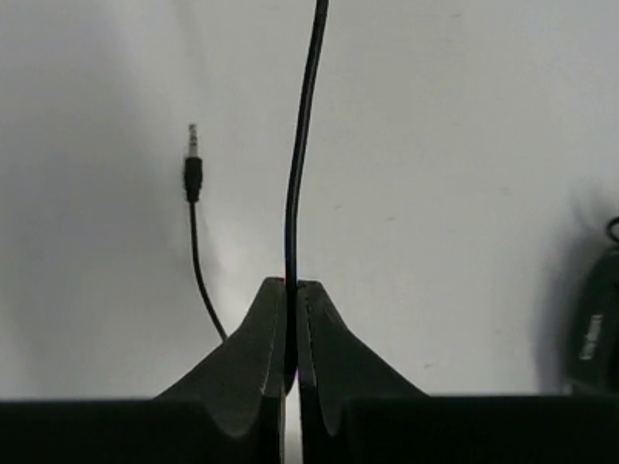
how far past the spot at pixel (190, 375) is the spot at pixel (145, 62), depth-wise -> ~182 millimetres
Which sits in front relative to the camera, the spot at pixel (442, 282) or the spot at pixel (382, 455)? -> the spot at pixel (382, 455)
Any idea how far the spot at pixel (145, 62) is from the spot at pixel (596, 233)? -> ~248 millimetres
Assess if the spot at pixel (596, 233) is at a larger distance from the camera than the spot at pixel (178, 185). -> yes
What is the distance between the camera and the spot at pixel (578, 349)? -> ~305 millimetres
